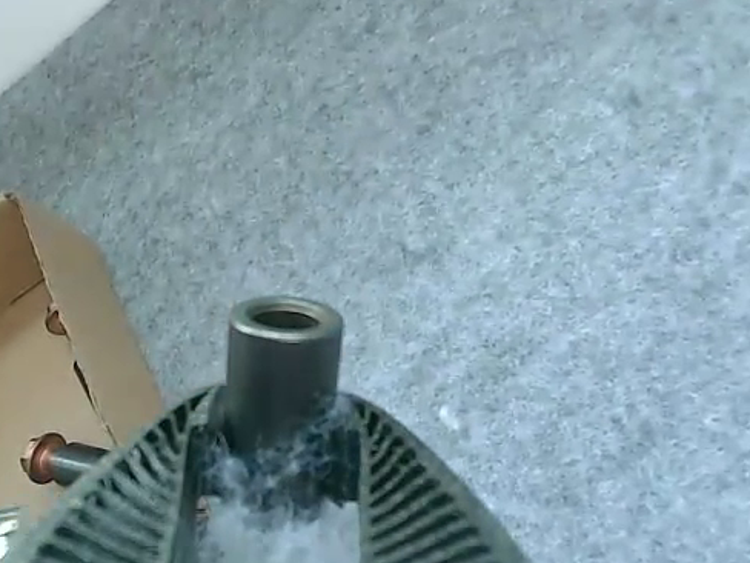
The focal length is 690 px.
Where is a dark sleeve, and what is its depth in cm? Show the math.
Location: (285, 353)
Endpoints: (279, 438), (287, 297)
Span in pixels = √((287 - 279)² + (438 - 297)²) = 141 px
Physical span ≈ 2.4 cm
Distance from the camera = focal length · physical span / span in pixels = 690 · 2.4 / 141 = 11.7 cm
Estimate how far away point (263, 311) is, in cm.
11.7
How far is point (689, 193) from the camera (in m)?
0.23
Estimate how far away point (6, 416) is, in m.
0.32
